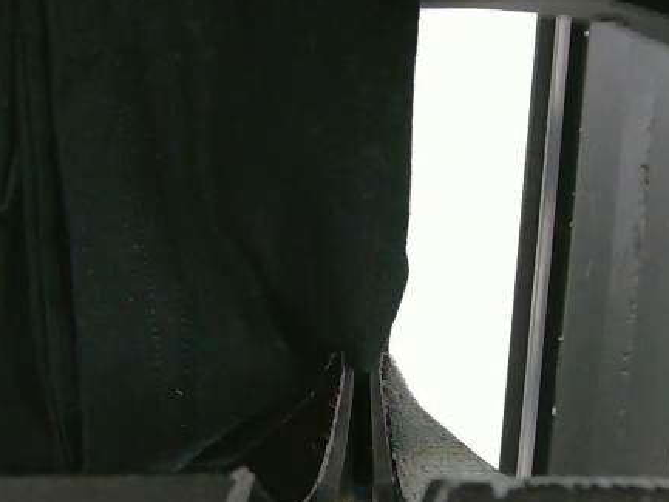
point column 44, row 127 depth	156 millimetres
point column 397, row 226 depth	144 millimetres
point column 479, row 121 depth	266 millimetres
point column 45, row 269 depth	156 millimetres
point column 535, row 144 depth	290 millimetres
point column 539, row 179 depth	294 millimetres
